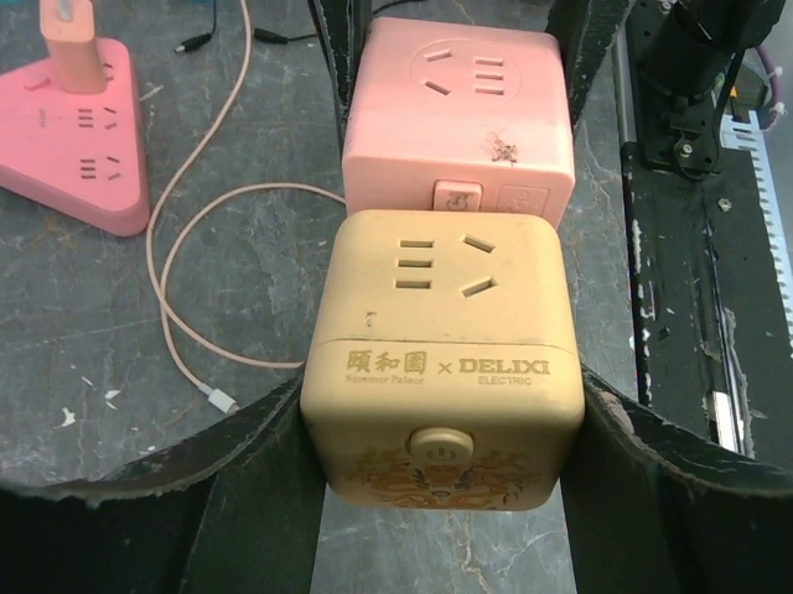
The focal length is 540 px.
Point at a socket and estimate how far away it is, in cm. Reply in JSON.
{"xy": [444, 396], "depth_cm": 9.9}
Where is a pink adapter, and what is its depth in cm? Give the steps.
Location: (35, 129)
Edge pixels: (8, 73), (144, 225)
Size in the image = sqrt((144 - 8)^2 + (225 - 73)^2) = 204 px
Actual size ≈ 13.3 cm
Distance = focal length * actual size / size in the image = 540 * 13.3 / 204 = 35.2 cm
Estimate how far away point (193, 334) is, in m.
0.34
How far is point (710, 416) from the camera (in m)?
0.36
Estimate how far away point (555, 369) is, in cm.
10.3
